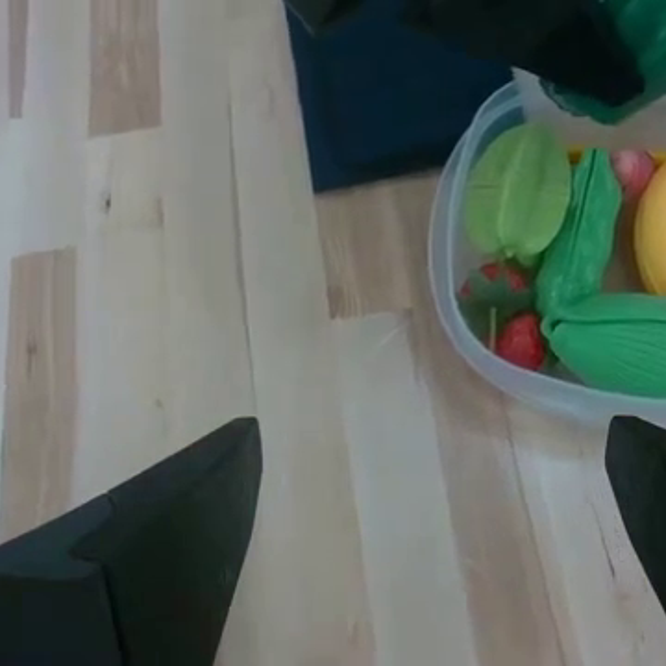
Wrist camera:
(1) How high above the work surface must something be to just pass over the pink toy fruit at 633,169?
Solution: 3.5 centimeters
